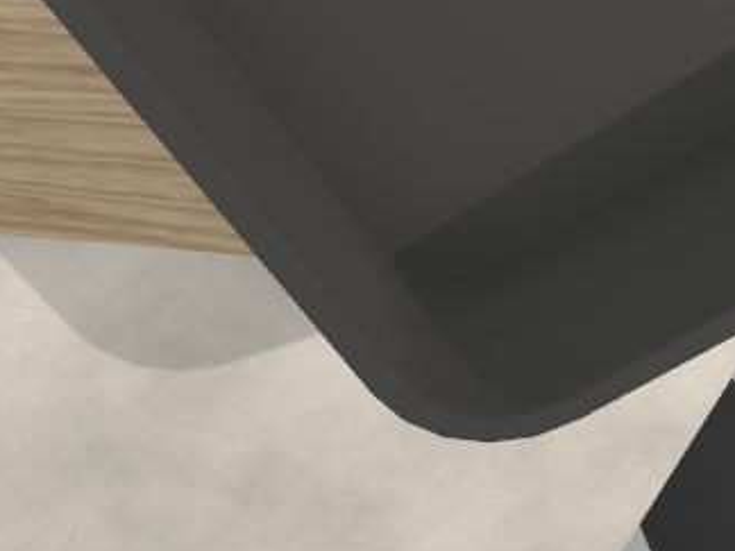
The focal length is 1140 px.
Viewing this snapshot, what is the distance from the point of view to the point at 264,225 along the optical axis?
277 mm

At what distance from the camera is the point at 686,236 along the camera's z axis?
0.334 meters

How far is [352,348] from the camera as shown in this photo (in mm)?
298

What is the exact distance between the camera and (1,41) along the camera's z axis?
1.067ft

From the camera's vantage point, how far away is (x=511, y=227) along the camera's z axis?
37.1 centimetres

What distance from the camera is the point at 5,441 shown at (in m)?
0.403

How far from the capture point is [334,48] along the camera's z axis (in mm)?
333

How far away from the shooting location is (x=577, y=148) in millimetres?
358

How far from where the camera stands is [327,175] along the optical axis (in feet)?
1.165
